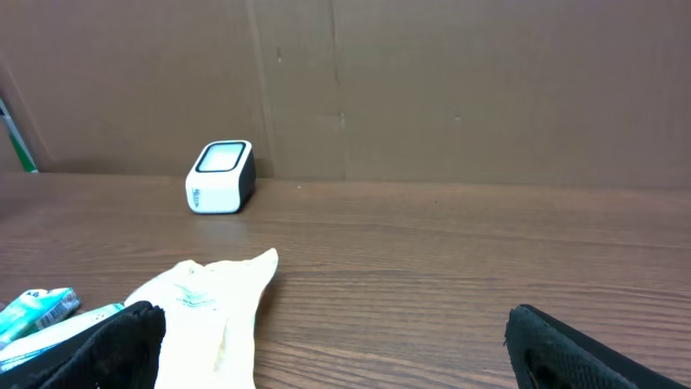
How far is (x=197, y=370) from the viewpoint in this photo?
0.852ft

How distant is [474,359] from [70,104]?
914 millimetres

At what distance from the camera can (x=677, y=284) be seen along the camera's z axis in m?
0.349

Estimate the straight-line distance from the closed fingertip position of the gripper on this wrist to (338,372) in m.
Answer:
0.227

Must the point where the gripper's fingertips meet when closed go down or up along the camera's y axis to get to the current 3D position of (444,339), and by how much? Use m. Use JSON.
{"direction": "down", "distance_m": 0.096}

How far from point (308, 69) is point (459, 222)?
0.348 meters

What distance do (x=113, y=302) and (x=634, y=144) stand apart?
72.7 centimetres

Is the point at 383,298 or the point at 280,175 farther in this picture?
the point at 280,175

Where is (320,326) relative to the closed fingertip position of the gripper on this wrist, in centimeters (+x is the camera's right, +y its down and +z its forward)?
(-2.1, 9.4, 24.2)

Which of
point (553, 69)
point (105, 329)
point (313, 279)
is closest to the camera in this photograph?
point (105, 329)

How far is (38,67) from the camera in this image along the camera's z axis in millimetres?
742

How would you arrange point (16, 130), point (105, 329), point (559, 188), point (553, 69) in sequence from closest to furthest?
1. point (105, 329)
2. point (553, 69)
3. point (559, 188)
4. point (16, 130)

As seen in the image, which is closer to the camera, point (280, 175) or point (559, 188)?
point (559, 188)

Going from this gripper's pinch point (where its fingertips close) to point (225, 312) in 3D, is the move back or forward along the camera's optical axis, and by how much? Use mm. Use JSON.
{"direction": "forward", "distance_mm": 225}

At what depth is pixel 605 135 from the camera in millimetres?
517

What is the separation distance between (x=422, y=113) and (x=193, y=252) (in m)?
0.405

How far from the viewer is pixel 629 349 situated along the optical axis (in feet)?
0.941

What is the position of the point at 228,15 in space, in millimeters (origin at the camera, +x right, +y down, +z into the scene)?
(-192, -299, 587)

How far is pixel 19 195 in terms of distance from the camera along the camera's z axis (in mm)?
719

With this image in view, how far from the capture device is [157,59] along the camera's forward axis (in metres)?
0.659

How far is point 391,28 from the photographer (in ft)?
1.743

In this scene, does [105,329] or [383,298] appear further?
[383,298]

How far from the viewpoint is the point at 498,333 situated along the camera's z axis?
313 mm

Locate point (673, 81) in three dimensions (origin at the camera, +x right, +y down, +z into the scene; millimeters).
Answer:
(447, -151, 470)

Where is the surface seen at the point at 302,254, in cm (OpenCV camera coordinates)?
(-5.1, 7.9, 44.9)

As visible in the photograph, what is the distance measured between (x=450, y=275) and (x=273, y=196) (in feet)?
1.119

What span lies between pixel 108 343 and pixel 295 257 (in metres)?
0.373
